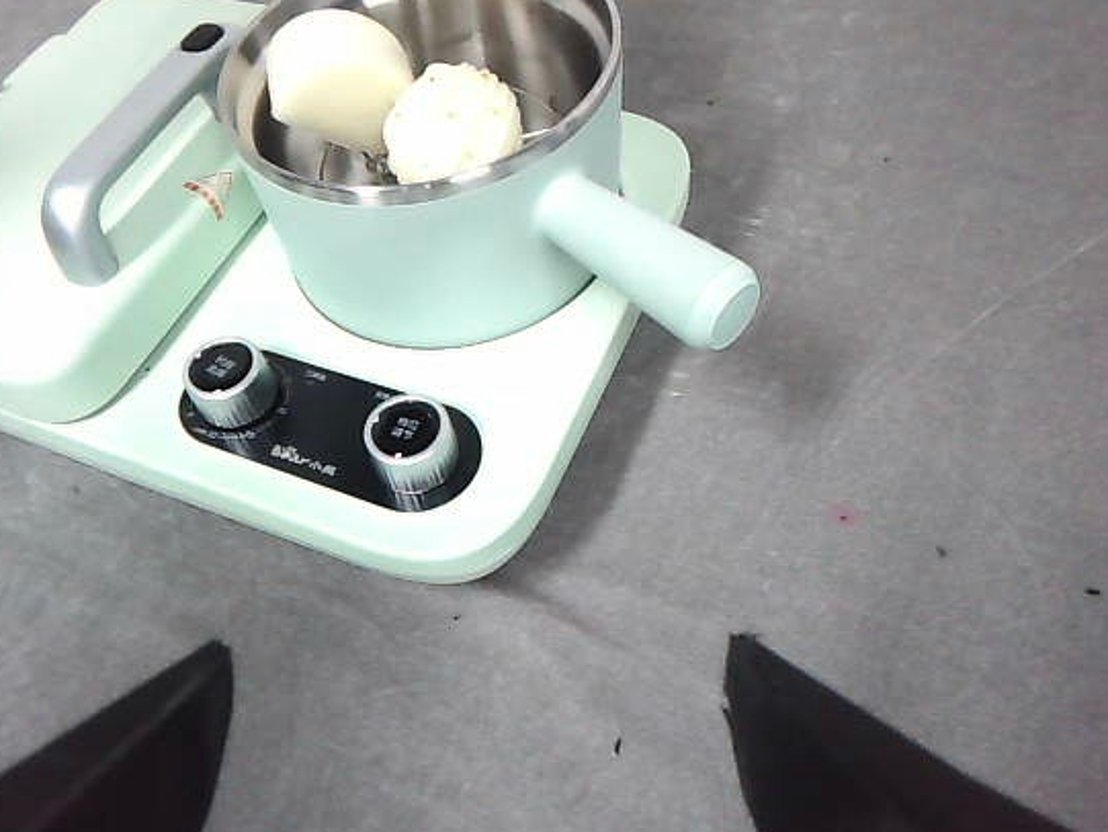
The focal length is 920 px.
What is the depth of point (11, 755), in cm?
37.2
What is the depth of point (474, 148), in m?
0.34
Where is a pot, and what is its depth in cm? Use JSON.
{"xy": [418, 248], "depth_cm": 33.5}
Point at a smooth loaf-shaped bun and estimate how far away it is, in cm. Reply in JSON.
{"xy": [336, 68], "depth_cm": 36.2}
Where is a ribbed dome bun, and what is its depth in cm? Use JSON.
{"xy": [451, 119], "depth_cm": 34.4}
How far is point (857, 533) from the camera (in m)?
0.37
